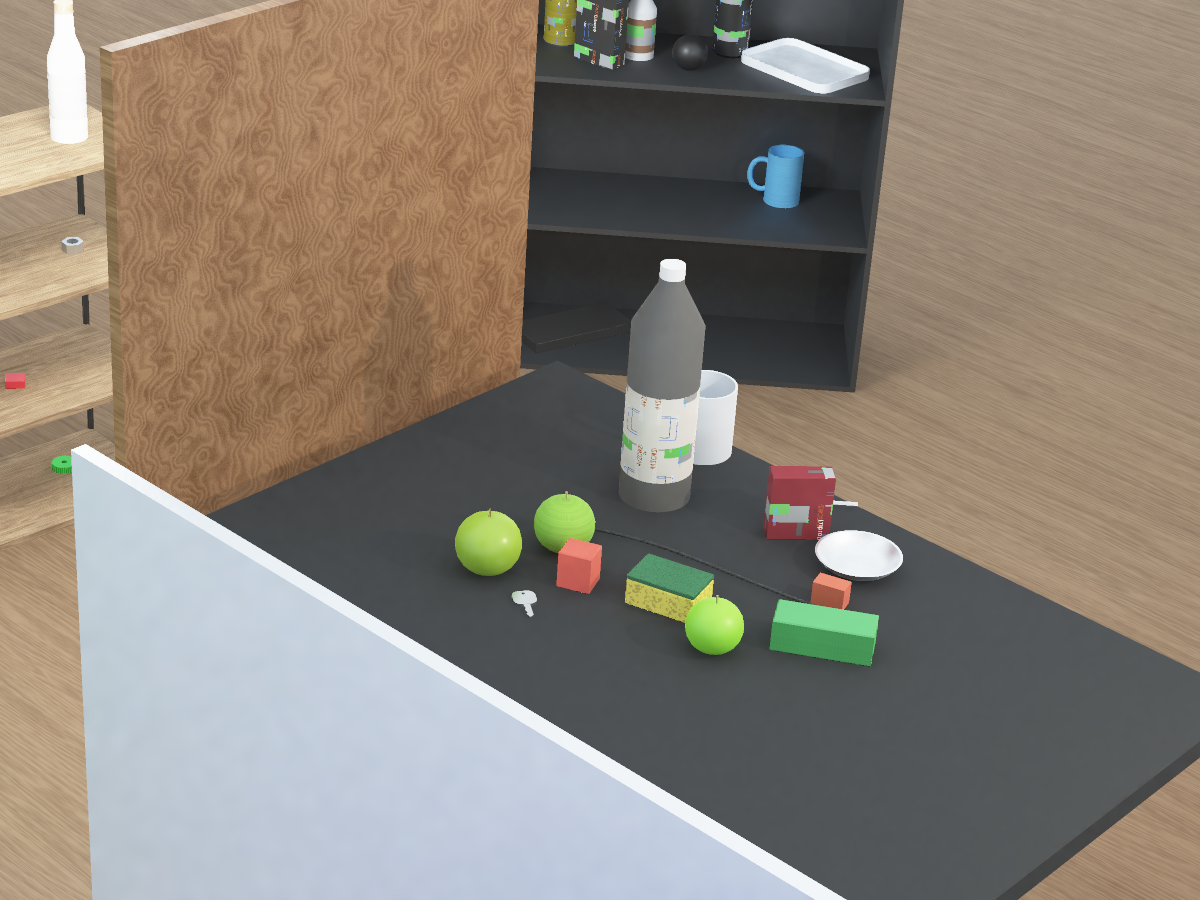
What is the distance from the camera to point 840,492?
15.102 feet

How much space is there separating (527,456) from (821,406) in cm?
179.4

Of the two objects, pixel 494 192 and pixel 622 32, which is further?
pixel 622 32

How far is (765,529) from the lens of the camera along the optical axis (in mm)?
3038

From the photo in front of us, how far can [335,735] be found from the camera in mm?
2645

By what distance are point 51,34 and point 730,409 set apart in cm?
369.0

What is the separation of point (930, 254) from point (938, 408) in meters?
0.714

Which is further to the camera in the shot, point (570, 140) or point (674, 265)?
point (570, 140)

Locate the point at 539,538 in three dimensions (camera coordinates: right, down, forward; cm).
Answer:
(-7.1, 10.3, 295.8)

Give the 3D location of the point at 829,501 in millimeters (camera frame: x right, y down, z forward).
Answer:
(273, 61, 3012)

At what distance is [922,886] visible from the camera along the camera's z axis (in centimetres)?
248.0

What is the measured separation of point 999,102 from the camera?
635.0 centimetres

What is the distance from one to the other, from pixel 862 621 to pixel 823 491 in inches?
9.37

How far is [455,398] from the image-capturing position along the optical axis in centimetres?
339.8

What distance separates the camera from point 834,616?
9.252 feet

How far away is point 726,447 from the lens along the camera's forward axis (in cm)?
318.3

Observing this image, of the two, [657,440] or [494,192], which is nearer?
[657,440]

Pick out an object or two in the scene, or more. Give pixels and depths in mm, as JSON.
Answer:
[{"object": "box", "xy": [799, 502], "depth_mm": 3009}, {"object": "sponge", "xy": [667, 587], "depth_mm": 2852}]
